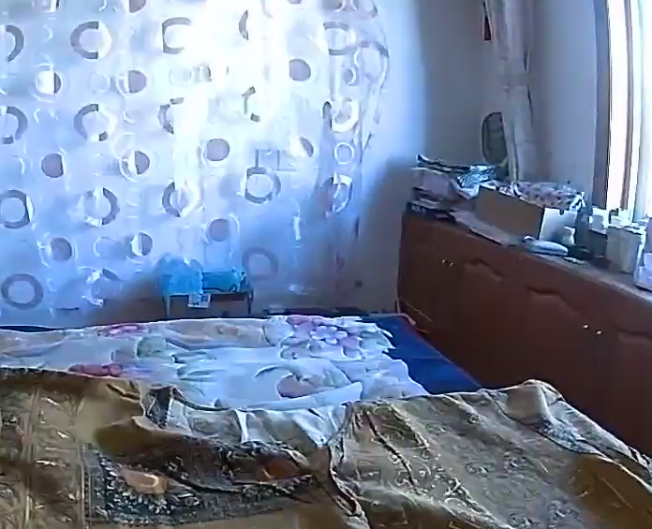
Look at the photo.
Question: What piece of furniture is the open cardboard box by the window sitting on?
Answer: the brown wooden cabinet

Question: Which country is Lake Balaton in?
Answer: Hungary

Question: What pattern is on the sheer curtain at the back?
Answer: It has a pattern of rings and circles.

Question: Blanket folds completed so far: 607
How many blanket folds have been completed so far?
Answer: 607 blanket folds have been completed so far.

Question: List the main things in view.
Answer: bed, blankets, curtains, cabinet, boxes, window

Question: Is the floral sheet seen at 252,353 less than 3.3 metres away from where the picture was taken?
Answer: yes

